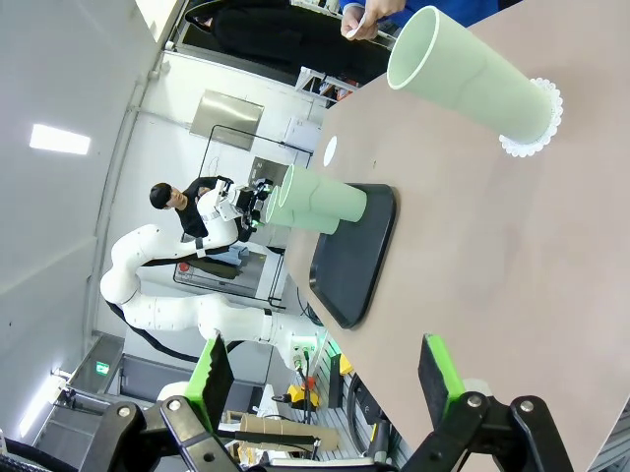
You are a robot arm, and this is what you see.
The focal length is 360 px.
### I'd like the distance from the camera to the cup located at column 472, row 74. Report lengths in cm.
25.3 centimetres

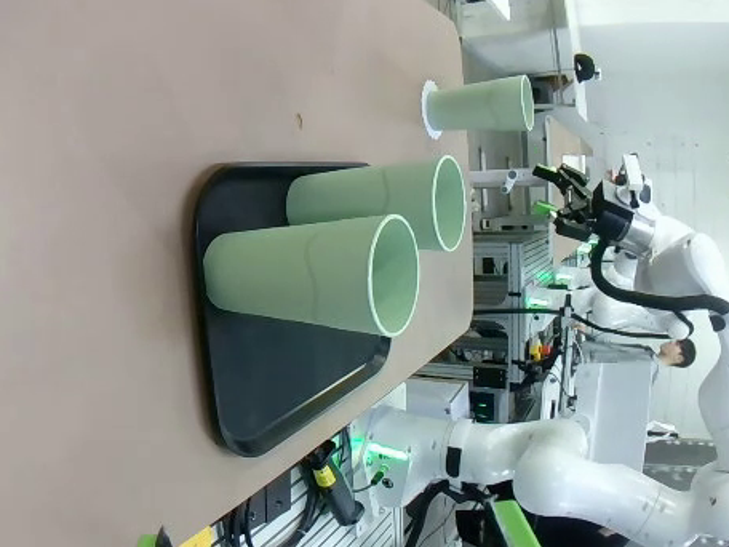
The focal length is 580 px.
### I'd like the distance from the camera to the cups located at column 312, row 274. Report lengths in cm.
39.9 centimetres

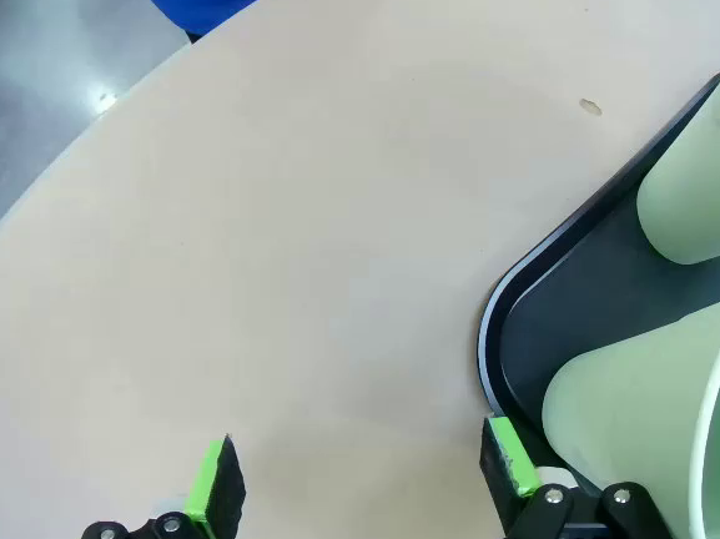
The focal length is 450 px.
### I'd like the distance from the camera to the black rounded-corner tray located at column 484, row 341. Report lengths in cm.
23.2 centimetres

